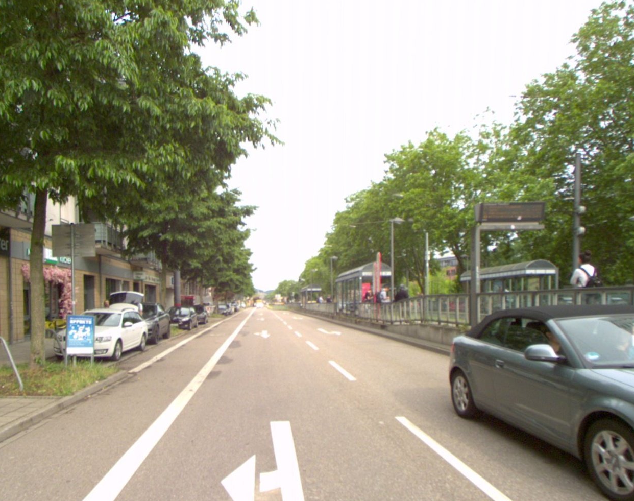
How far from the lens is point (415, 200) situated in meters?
46.7

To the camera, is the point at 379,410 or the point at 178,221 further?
the point at 178,221

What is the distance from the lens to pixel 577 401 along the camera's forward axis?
385 cm

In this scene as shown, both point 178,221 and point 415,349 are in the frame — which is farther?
point 178,221

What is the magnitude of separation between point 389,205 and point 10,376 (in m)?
45.6

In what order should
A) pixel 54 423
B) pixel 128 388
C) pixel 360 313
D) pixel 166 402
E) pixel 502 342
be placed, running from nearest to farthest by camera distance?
pixel 502 342 → pixel 54 423 → pixel 166 402 → pixel 128 388 → pixel 360 313

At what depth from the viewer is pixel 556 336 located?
4520 millimetres

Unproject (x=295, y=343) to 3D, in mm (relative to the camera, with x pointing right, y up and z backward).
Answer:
(-916, -3628, -17664)

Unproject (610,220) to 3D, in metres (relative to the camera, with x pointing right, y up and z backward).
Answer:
(19.81, 1.74, -35.46)

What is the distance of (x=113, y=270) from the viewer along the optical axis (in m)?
26.7

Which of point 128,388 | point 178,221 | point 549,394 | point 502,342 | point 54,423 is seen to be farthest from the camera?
point 178,221

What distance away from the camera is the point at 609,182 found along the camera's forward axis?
34.8 meters

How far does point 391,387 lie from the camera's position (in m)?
8.82

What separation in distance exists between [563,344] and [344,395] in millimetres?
4037

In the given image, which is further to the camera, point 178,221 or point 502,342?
point 178,221

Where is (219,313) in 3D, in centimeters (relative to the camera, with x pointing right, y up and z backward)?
(-1146, -730, -5226)

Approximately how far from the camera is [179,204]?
29.4 feet

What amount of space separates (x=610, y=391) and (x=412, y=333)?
1295 centimetres

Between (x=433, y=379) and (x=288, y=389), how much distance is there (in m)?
3.03

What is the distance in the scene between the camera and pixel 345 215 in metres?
66.4

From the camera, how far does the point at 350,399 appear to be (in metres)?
7.60

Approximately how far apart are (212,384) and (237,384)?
0.56m

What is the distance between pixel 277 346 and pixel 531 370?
13.5 metres
